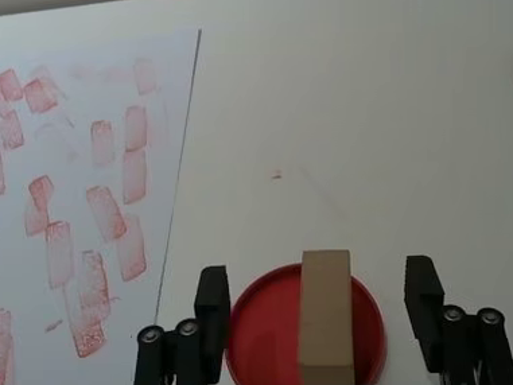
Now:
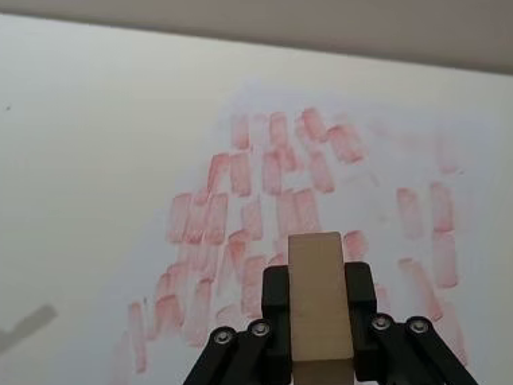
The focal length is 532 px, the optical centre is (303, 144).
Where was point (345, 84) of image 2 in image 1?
[47, 38]
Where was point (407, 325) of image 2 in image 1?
on the gripper
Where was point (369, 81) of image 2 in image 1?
[73, 29]
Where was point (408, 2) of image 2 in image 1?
out of view
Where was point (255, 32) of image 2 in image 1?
out of view
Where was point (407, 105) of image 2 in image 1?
[109, 41]
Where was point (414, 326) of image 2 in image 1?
on the gripper
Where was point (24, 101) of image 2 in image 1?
out of view
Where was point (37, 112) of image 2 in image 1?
out of view
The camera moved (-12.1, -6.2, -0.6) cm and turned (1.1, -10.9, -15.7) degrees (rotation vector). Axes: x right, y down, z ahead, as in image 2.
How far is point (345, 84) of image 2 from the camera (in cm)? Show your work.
Same point in image 1: (47, 38)
Lens distortion: small
Corrected for the turn = (47, 38) rotated by (-1.1, 10.9, 15.7) degrees = (195, 7)
Parallax in x = 195 − 345 = -150 px
Pixels from centre = 195 − 303 = -108 px
Depth = (focal length × move right − pixels from centre × move ahead) / parallax = (532 × (-12.1) − (-108) × (-0.6)) / (-150) = (-6437.2 − 64.8) / (-150) = -6502 / (-150) = 43.3 cm
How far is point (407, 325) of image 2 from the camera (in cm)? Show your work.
Same point in image 1: it moves with the camera, so can't triangulate
Depth ≈ 14.4 cm
